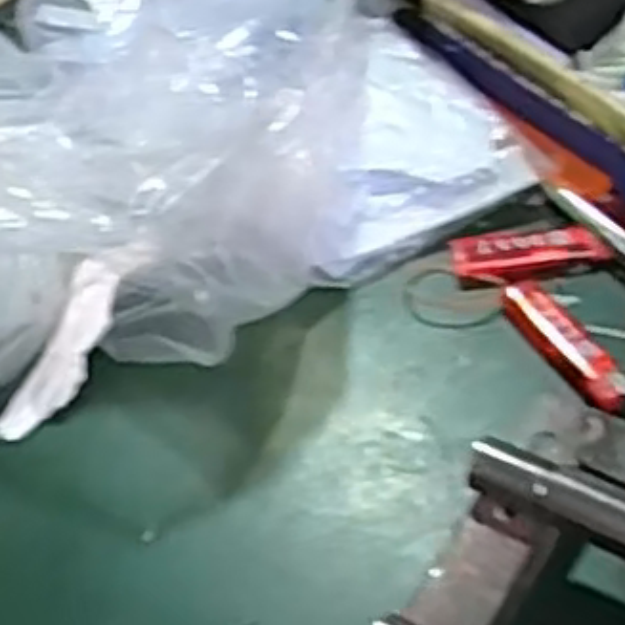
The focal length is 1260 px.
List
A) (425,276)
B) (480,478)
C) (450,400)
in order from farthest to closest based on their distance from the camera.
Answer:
(425,276) → (450,400) → (480,478)

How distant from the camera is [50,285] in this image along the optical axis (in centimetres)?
63.4

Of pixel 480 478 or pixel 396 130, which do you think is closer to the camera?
pixel 480 478

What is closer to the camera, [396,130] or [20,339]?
[20,339]

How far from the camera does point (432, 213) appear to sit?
0.660m

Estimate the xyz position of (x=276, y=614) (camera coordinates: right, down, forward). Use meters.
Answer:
(-0.015, 0.124, 0.526)

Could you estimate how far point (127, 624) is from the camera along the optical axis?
1.735 ft

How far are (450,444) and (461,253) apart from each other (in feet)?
0.398

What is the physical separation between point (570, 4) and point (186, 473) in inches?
12.54

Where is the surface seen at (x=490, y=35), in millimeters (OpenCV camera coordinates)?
(97, -152, 677)

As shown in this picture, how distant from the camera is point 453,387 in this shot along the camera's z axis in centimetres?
59.0

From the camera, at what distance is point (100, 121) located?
0.599 metres

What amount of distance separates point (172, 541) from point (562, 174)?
282mm

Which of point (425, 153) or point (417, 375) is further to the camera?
point (425, 153)

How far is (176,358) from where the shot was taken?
605 mm

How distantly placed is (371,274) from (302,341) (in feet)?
0.172

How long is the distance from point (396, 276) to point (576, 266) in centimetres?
9.2

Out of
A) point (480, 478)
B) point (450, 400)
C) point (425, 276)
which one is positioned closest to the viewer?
point (480, 478)

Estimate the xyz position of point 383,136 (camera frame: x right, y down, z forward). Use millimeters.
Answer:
(38, -95, 676)

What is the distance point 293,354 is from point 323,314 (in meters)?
0.030

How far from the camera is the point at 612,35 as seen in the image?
26.66 inches

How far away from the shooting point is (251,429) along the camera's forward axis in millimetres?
593

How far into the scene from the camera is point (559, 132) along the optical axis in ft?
2.179
